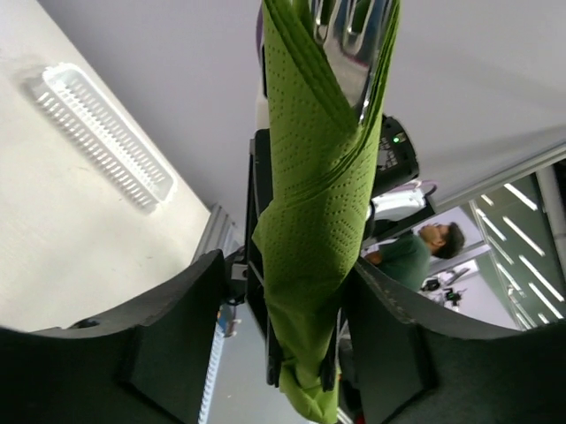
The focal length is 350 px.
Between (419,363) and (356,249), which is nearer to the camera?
(419,363)

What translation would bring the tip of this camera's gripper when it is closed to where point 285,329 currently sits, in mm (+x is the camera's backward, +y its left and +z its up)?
(18, -2, -25)

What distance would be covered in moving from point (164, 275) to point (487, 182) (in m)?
0.83

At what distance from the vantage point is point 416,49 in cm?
72.7

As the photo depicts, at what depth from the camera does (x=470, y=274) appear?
12.562ft

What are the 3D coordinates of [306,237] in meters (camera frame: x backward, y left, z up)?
(-0.104, -0.006, -0.006)

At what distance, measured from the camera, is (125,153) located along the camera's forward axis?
651 mm

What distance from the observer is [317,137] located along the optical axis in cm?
8.5

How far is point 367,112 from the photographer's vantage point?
0.09 m

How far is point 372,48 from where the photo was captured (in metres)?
0.08

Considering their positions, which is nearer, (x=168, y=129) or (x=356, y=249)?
(x=356, y=249)

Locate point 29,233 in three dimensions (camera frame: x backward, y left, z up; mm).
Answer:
(-419, 313, -19)

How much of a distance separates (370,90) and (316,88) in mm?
15

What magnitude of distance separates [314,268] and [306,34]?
0.07 m

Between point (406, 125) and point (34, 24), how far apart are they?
2.532ft

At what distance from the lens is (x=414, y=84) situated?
2.527ft

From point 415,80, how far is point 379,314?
31.37 inches

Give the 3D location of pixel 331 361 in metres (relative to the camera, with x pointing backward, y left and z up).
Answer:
(-0.140, -0.019, -0.058)

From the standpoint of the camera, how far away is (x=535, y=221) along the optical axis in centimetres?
397.2

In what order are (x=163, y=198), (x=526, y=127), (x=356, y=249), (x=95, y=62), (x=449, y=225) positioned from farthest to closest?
(x=449, y=225) > (x=526, y=127) > (x=95, y=62) > (x=163, y=198) > (x=356, y=249)

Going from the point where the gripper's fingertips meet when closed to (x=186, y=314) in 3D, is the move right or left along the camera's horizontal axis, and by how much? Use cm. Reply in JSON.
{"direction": "left", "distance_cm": 2.6}

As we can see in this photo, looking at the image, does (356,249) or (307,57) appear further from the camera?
(356,249)

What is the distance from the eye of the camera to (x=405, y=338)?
0.07m

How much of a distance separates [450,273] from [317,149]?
4.13 m

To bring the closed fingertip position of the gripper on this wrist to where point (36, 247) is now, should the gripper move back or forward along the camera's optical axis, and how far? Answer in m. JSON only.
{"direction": "forward", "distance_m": 0.269}

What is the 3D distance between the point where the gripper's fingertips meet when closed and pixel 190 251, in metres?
0.60

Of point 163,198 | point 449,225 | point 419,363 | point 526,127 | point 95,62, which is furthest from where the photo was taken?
point 449,225
